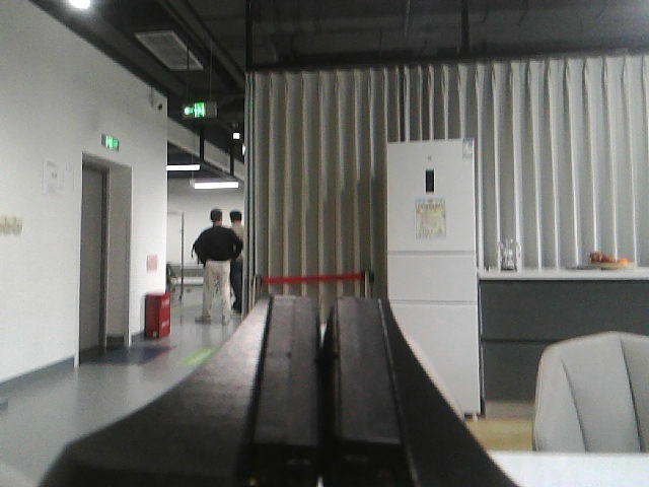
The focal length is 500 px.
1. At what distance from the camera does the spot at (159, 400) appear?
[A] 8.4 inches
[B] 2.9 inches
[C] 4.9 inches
[B]
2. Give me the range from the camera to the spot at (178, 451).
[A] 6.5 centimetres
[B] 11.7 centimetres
[A]
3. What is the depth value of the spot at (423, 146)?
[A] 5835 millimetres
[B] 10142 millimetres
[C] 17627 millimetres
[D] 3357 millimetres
[D]
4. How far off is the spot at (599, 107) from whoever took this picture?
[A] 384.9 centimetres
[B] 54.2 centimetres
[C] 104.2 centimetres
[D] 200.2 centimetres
[A]
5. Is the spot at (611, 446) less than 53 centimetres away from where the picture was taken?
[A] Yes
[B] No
[B]
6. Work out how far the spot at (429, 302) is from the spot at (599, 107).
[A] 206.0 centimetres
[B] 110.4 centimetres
[A]
